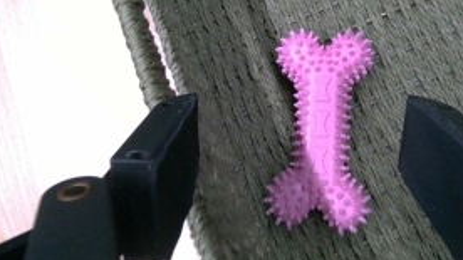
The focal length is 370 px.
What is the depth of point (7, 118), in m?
0.270
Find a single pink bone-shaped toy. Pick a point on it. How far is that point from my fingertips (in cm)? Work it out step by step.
Where the fingertips would meet: at (293, 120), depth: about 11.2 cm
Single pink bone-shaped toy: at (321, 135), depth: about 20.4 cm
Ahead = object depth - fingertip depth = 20.4 - 11.2 = 9.2 cm
Right of the fingertips: about 2.3 cm
Down from the fingertips: about 1.5 cm
Distance = sqrt(ahead^2 + right^2 + down^2) = sqrt(9.2^2 + 2.3^2 + 1.5^2) = 9.6 cm
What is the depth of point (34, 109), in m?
0.268
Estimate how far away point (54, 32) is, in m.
0.278
